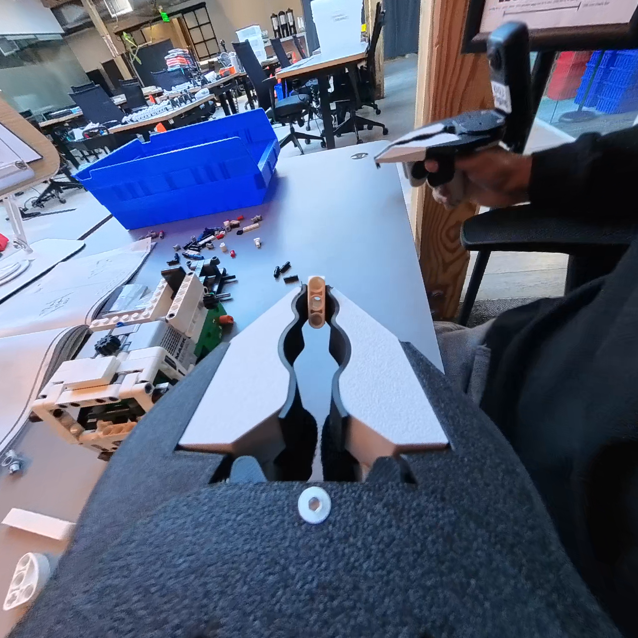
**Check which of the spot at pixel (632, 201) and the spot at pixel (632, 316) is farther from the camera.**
the spot at pixel (632, 201)

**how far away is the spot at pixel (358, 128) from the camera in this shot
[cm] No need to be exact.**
320 cm

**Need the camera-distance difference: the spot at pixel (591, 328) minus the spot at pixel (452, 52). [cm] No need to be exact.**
-37 cm

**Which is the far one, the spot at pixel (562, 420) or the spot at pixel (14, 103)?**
the spot at pixel (14, 103)

